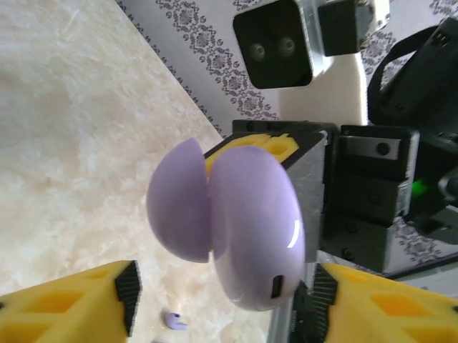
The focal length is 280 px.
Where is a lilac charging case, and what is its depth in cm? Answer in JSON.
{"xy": [240, 214], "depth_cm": 6.7}
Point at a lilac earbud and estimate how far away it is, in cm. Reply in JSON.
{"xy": [170, 318], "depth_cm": 30.5}
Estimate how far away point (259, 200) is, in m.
0.066
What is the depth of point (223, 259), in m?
0.074
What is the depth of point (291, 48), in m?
0.132
